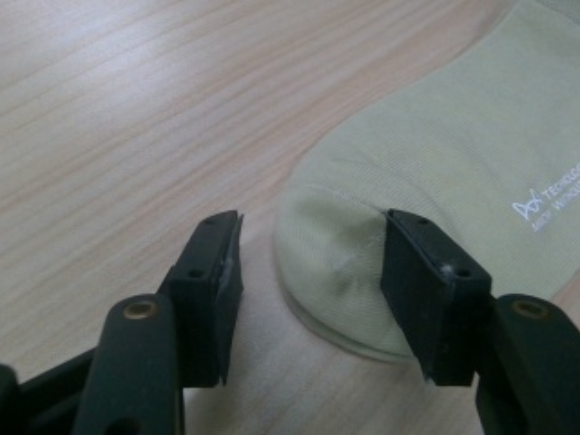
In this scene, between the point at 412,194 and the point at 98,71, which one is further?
the point at 98,71

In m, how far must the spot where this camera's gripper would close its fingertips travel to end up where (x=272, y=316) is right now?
0.023

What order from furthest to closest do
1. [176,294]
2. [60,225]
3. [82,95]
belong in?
[82,95]
[60,225]
[176,294]

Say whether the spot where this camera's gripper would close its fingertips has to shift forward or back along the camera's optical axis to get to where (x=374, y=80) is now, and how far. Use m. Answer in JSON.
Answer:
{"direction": "forward", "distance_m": 0.039}

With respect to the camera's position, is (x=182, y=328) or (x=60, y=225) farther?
(x=60, y=225)

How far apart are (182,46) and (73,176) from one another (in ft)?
0.225

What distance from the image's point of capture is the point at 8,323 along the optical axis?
10.2cm

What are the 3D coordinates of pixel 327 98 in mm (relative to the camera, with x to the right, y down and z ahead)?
(14, -44, 146)

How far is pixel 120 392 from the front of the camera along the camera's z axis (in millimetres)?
51

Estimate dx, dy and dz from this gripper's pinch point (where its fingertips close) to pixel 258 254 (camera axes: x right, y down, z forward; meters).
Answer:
(-0.015, 0.003, 0.002)

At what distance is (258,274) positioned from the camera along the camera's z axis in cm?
11.3

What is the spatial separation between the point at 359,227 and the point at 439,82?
0.085m

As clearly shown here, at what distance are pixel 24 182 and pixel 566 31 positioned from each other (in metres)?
0.222

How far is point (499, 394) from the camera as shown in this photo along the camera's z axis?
2.58 inches

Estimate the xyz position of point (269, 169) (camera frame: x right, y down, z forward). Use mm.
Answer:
(-7, -16, 130)

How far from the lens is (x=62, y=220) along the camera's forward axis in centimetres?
11.7

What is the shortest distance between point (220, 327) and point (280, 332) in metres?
0.034

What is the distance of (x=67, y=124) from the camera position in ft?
0.438

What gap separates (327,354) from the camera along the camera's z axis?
0.104 m

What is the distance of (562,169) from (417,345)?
9.9 centimetres

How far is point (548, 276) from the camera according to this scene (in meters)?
0.119

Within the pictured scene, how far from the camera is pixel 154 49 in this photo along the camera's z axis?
0.501 feet

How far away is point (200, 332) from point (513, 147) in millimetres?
126

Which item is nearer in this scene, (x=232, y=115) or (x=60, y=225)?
(x=60, y=225)

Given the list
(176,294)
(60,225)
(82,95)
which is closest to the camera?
(176,294)

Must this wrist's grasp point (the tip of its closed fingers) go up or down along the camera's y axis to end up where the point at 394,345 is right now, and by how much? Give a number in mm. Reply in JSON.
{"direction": "down", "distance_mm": 26}

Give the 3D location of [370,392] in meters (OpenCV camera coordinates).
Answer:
(0.020, 0.045, 0.100)
